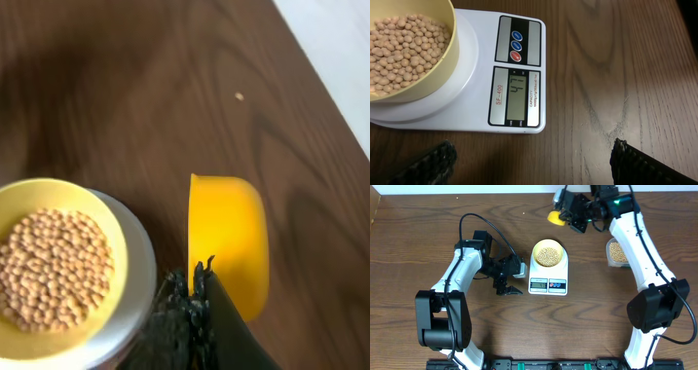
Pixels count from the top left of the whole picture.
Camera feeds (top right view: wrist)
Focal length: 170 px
Along the approach direction, how far is the beans @ (400, 51) past the fingertips (centimetres)?

9 centimeters

Along the approach direction, how far is the scale @ (477, 46) past the fingertips (centimetres)?

12 centimeters

Along the approach direction, how far is the bowl @ (435, 77) past the fingertips (centimetres)?

5 centimeters

How far is the bowl @ (435, 77) displaced sideways from the gripper fingers (centimetres)?

8 centimeters to the left

sideways move needed to align with the scale @ (477, 46) (centimetres)?

6 centimeters to the left

Which way is the beans @ (400, 51), left or right of the gripper jaws?

left

